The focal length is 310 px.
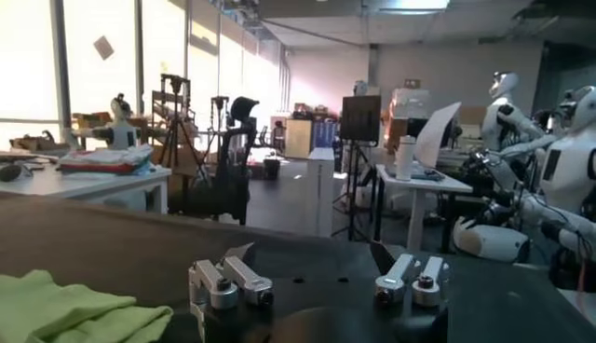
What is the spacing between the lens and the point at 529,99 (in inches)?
284.26

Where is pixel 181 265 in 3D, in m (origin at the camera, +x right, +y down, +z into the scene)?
(-0.194, 0.145, 0.501)

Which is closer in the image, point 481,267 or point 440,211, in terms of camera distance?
point 481,267

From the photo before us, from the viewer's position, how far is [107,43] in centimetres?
439.1

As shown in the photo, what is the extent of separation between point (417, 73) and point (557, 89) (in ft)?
10.762

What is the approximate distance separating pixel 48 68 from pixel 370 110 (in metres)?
3.864

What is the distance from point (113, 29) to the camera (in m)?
4.453

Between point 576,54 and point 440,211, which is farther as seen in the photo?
point 576,54

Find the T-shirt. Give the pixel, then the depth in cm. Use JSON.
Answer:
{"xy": [65, 308], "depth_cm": 32.8}

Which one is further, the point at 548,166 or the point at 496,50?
the point at 496,50

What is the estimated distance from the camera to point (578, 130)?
1.515 meters

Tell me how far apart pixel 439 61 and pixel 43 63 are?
294.70 inches

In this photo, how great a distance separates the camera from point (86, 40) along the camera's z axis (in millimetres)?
4062

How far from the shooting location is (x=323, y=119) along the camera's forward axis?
7.862 m

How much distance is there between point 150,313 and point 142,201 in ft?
8.761

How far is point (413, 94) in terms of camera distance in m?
6.836

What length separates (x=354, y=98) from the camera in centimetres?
228.8

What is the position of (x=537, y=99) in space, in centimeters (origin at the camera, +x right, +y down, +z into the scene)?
(572.3, -185.4, 728.2)
